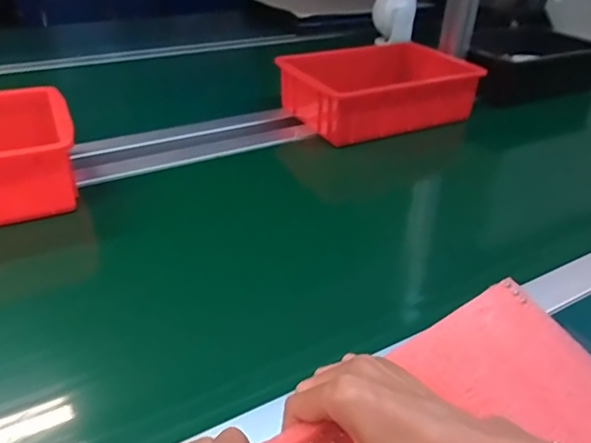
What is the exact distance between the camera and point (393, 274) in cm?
132.4

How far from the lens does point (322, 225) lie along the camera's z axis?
1.20m

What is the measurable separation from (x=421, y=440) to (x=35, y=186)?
477 millimetres

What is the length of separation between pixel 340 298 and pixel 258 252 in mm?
253

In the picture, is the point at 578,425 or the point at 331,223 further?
the point at 331,223

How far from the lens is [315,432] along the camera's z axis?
29.0 centimetres

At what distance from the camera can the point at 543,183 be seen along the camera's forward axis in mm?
1247

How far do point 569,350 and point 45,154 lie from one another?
0.53 metres

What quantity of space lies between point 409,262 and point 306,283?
0.27 metres

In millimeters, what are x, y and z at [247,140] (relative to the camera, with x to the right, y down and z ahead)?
(-74, -125, 785)

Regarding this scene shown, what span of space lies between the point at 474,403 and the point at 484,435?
94mm

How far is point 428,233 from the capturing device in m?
1.23

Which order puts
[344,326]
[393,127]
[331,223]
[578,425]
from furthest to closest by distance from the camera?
[344,326], [331,223], [393,127], [578,425]

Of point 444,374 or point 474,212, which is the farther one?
point 474,212

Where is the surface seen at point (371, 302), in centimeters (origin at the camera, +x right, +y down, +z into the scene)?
(20.7, 21.9, 136.5)

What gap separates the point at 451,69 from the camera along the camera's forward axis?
89.0 centimetres

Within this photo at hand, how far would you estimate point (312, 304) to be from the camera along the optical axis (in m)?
1.33

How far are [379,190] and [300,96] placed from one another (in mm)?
346

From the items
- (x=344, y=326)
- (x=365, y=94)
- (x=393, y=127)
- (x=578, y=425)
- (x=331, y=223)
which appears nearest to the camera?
(x=578, y=425)

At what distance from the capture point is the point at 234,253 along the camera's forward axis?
4.288ft

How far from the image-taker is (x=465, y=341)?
0.37 m

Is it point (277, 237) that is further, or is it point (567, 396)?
point (277, 237)

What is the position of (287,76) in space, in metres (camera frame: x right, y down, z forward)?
(-0.013, -0.237, 0.831)
